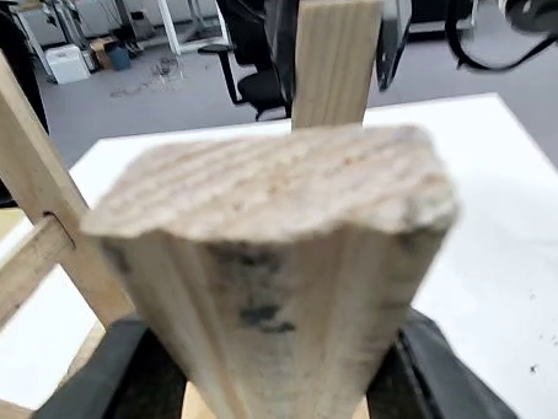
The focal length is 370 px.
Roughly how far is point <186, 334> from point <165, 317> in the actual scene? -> 0.5 cm
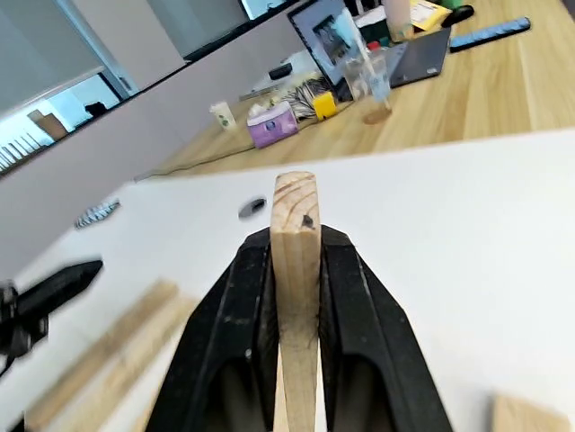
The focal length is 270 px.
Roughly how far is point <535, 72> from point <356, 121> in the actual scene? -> 31.1 cm
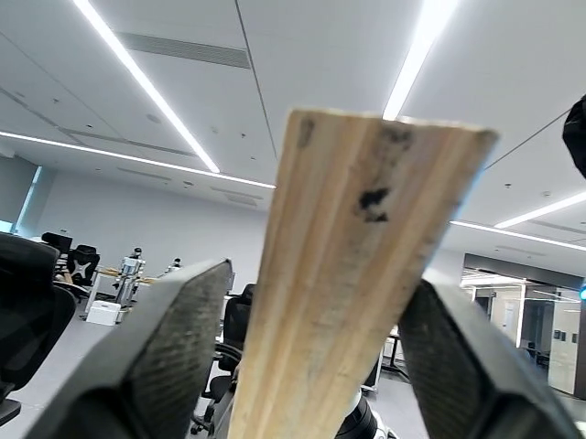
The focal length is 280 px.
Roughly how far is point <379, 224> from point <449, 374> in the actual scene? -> 3.6 cm
